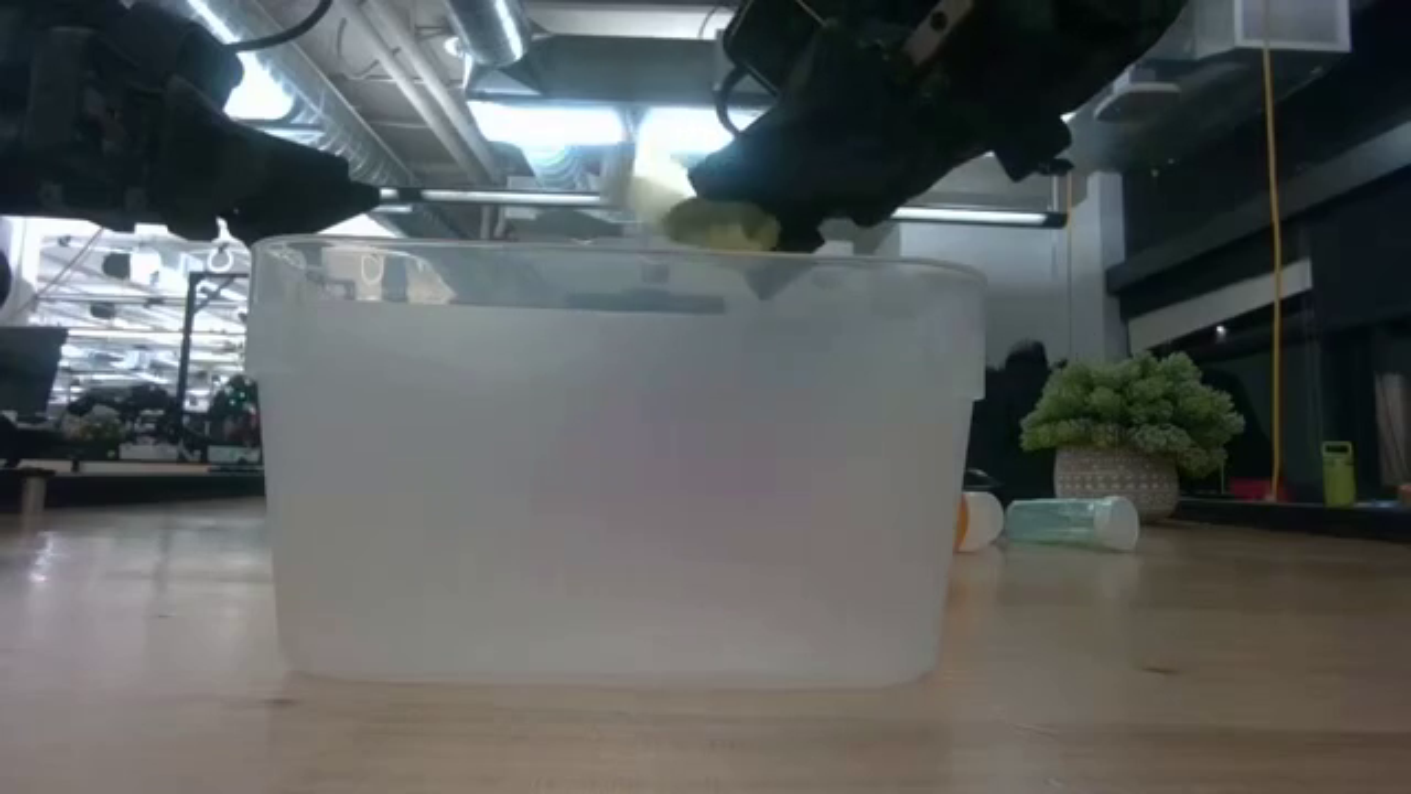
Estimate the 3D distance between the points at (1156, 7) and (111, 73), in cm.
47.8
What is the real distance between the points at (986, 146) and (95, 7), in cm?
48.3
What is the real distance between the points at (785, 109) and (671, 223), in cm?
5.9
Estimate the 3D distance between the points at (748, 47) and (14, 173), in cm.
37.1
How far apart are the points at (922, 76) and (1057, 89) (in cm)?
14.5
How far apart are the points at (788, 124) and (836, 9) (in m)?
0.077
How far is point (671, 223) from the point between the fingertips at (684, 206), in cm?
1.3
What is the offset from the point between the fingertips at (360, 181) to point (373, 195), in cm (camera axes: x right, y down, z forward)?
-0.1, 0.2, 1.8
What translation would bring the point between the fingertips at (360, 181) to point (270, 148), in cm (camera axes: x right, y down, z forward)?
-3.0, -0.7, -3.2
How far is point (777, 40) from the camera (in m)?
0.316
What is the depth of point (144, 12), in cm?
36.9
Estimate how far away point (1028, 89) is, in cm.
33.7
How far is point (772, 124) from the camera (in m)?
0.258
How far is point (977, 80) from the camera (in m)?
0.235
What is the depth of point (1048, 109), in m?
0.350
